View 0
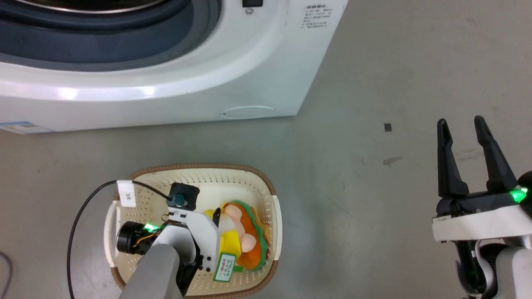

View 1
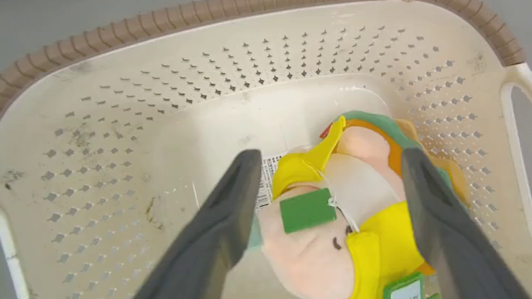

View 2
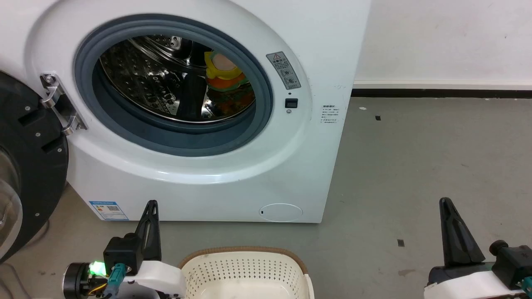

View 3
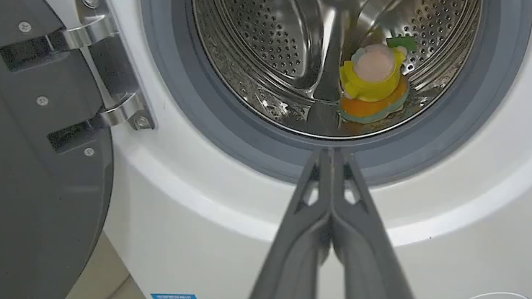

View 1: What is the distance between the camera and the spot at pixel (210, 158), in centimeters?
32.8 centimeters.
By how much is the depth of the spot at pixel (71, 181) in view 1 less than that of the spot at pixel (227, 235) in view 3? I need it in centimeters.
22.3 centimeters.
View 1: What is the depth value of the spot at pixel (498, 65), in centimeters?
19.3 centimeters.
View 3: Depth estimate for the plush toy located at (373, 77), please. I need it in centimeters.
59.9 centimeters.
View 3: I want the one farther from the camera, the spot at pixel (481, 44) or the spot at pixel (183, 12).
The spot at pixel (183, 12).
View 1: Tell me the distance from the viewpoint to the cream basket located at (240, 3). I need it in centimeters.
18.0 centimeters.
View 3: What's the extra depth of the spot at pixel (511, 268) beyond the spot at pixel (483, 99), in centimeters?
9.0 centimeters.
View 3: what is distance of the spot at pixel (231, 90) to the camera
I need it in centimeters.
46.3 centimeters.
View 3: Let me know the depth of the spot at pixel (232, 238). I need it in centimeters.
45.4 centimeters.
